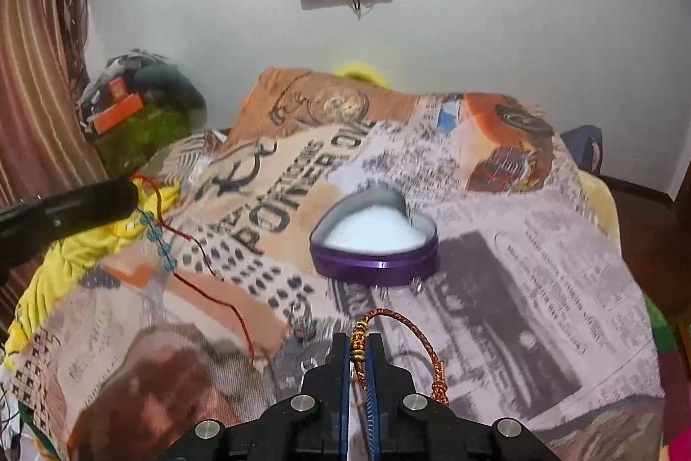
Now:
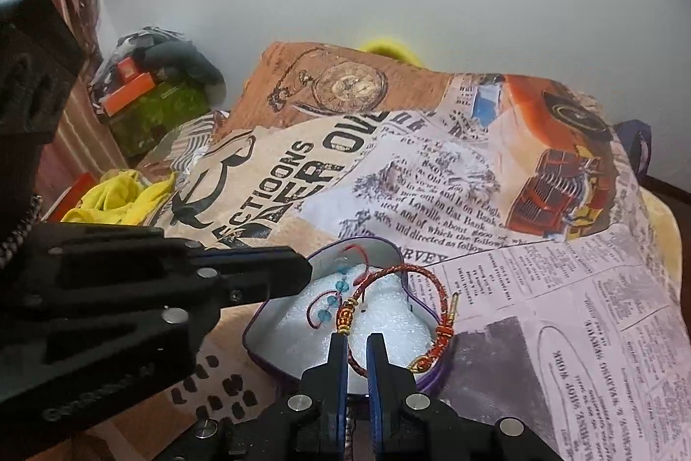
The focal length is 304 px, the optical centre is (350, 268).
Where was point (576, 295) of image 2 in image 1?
[517, 219]
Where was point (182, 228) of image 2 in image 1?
[230, 196]
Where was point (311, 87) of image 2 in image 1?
[306, 105]
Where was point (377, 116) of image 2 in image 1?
[367, 125]
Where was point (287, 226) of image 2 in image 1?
[320, 187]
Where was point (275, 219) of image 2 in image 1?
[309, 187]
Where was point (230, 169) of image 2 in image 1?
[261, 159]
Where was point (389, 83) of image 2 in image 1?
[370, 102]
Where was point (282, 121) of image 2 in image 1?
[285, 132]
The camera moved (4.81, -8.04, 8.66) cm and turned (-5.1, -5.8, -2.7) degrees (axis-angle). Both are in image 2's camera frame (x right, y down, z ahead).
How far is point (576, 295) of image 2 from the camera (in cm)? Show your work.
In image 1: (517, 219)
Lens distortion: too large to triangulate
Depth by eye ≈ 15.5 cm
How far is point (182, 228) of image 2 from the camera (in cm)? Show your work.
In image 1: (230, 196)
Lens distortion: too large to triangulate
Depth by eye ≈ 23.5 cm
